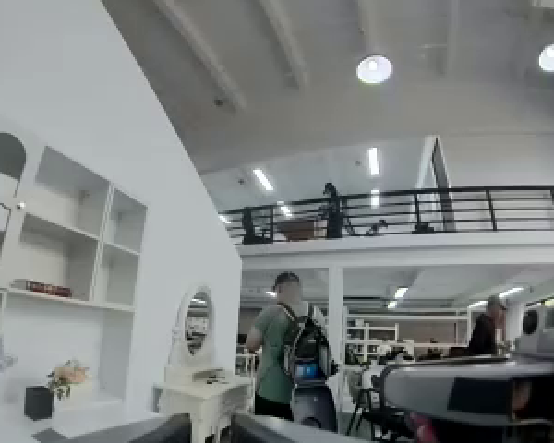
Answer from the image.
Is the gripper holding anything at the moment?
Nothing that I can see
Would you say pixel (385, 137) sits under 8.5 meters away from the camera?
yes
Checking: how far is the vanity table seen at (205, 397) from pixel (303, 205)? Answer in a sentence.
Between the vanity table seen at (205, 397) and pixel (303, 205), the distance is 4.69 meters.
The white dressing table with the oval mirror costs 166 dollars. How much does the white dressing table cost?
166 dollars
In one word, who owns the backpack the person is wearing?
Unknown
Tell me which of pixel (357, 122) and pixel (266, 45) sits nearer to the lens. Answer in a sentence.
Out of pixel (357, 122) and pixel (266, 45), closest to the camera is pixel (266, 45).
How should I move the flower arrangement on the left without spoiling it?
Lift it gently from its base and avoid squeezing the blooms.
